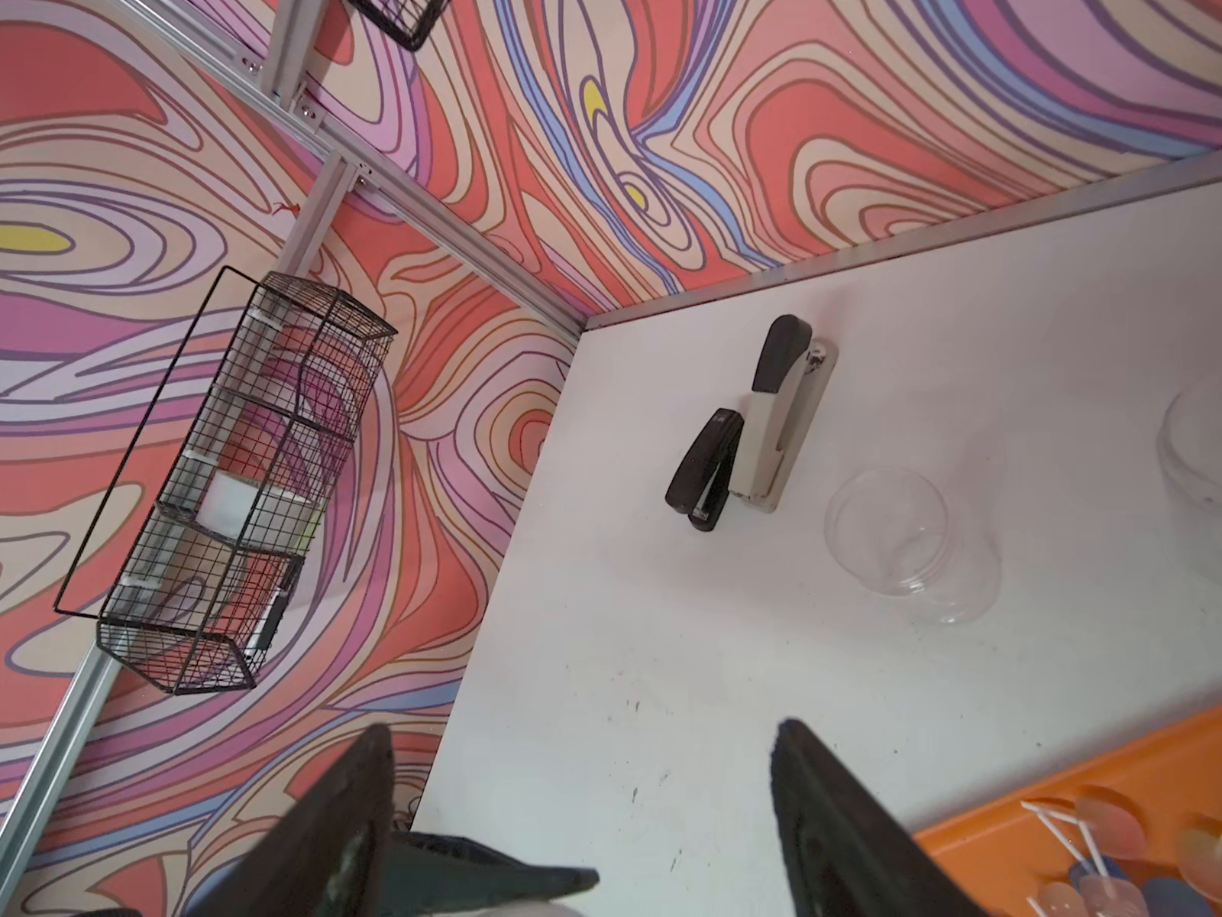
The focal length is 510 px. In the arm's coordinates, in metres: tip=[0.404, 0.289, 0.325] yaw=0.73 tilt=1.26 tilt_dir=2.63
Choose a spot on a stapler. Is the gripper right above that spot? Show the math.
Stapler: pixel (761, 429)
Going straight down, the gripper lands at: (1000, 840)
Error right in the picture ≈ -0.054 m
Error up in the picture ≈ 0.262 m
Picture right, in the arm's axes = (cos(yaw), sin(yaw)) = (cos(0.73), sin(0.73)) = (0.745, 0.667)
Picture up, in the arm's axes = (-sin(yaw), cos(yaw)) = (-0.667, 0.745)
Move = error right × picture right + error up × picture up = -0.054 × (0.745, 0.667) + 0.262 × (-0.667, 0.745) = (-0.215, 0.159) m
Target = tip + move = (0.404, 0.289) + (-0.215, 0.159) = (0.189, 0.448) m
Distance to move = √((-0.215)² + 0.159²) = 0.267 m
Lined up (within 0.02 m)? 0.267 ≥ 0.02, so no
